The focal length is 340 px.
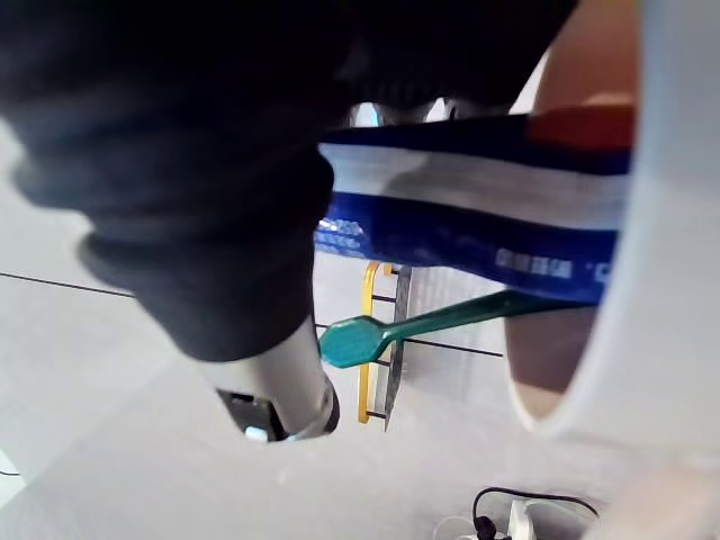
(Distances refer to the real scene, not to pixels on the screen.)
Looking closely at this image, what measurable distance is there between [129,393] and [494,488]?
80.1 centimetres

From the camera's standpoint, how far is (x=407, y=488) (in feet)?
2.255

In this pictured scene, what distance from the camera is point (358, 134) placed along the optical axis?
105 millimetres

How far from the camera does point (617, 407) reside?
2.45 inches

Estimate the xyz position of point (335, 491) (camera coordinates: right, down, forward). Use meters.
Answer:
(-0.030, 0.457, 0.751)

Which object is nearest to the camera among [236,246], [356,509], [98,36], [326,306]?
[98,36]

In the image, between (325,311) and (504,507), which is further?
(504,507)

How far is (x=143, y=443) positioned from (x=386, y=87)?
1059 mm

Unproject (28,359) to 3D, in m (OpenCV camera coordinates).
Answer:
(-0.796, 0.189, 0.842)

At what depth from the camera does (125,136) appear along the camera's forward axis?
1.88 inches

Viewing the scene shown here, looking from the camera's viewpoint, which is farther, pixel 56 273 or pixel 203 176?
pixel 56 273

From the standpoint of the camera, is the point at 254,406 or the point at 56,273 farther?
the point at 56,273

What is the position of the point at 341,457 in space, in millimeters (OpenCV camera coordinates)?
(-17, 355, 697)

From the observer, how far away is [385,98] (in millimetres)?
85

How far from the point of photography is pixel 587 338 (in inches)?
3.80

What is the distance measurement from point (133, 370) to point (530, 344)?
851 millimetres

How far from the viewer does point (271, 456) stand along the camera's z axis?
755 mm

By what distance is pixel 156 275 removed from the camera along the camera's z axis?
64mm

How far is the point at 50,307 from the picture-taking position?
73.0cm

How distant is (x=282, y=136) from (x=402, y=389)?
1.877 ft

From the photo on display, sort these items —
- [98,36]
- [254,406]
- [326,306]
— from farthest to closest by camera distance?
[326,306] → [254,406] → [98,36]

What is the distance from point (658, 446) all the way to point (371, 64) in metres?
0.091

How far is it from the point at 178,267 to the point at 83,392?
40.58 inches
